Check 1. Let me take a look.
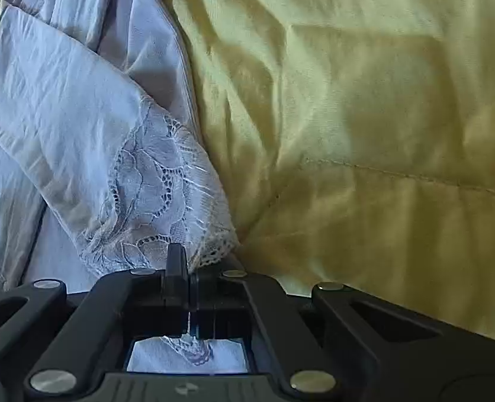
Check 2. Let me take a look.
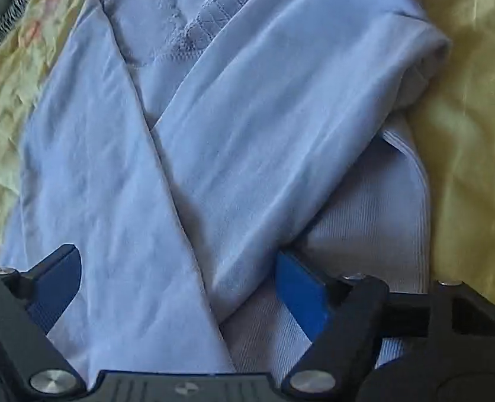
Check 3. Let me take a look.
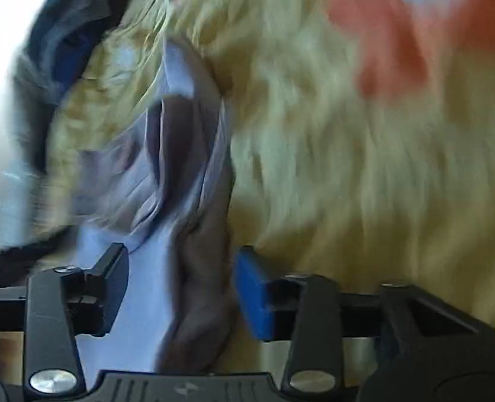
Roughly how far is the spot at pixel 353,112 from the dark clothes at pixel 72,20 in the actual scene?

55.7 centimeters

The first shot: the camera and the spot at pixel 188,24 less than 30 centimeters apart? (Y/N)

Y

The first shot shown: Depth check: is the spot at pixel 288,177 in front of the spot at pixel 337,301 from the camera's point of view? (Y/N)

N

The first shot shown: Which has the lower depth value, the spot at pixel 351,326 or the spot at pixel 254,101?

The spot at pixel 351,326

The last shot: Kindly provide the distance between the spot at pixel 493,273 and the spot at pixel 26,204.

103.6 centimeters

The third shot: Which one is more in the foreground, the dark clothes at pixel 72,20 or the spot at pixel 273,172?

The spot at pixel 273,172

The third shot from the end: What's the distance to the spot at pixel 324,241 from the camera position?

12.3 centimeters

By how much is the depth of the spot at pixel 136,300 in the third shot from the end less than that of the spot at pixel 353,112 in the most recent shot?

4.4 centimeters

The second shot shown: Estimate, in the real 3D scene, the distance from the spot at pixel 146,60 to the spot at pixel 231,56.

8.0 centimeters

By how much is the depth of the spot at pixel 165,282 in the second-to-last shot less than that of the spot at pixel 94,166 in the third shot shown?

21.0 centimeters

